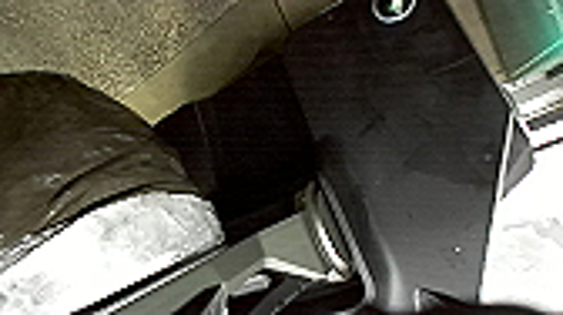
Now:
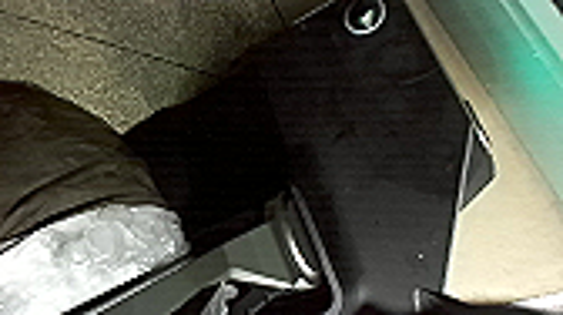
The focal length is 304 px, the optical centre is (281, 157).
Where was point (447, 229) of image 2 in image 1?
[485, 221]
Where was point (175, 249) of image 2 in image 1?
[212, 237]
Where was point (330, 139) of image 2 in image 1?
[359, 130]
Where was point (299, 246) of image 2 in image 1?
[329, 236]
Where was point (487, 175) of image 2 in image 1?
[527, 164]
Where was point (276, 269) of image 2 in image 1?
[308, 259]
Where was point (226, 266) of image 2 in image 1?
[258, 255]
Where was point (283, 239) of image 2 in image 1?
[313, 229]
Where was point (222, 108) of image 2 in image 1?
[248, 102]
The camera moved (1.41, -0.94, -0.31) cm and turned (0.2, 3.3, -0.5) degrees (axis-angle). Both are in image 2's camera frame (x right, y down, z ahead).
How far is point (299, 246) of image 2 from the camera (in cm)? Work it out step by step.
Same point in image 1: (329, 236)
Lens distortion: small
Corrected for the turn = (329, 236) rotated by (-0.2, -3.3, 0.5) degrees = (311, 237)
Disparity in x = 311 - 299 = 12 px
Pixels from centre = 311 - 281 = 30 px
Depth = (focal length * move right - pixels from centre * move ahead) / disparity = (304 * 1.41 - 30 * (-0.31)) / 12 = (428.64 - (-9.3)) / 12 = 437.94 / 12 = 36.5 cm
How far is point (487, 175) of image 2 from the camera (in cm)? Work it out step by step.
Same point in image 1: (527, 164)
Lens distortion: small
Corrected for the turn = (527, 164) rotated by (-0.2, -3.3, 0.5) degrees = (499, 167)
Disparity in x = 499 - 487 = 12 px
Pixels from centre = 499 - 281 = 218 px
Depth = (focal length * move right - pixels from centre * move ahead) / disparity = (304 * 1.41 - 218 * (-0.31)) / 12 = (428.64 - (-67.58)) / 12 = 496.22 / 12 = 41.4 cm
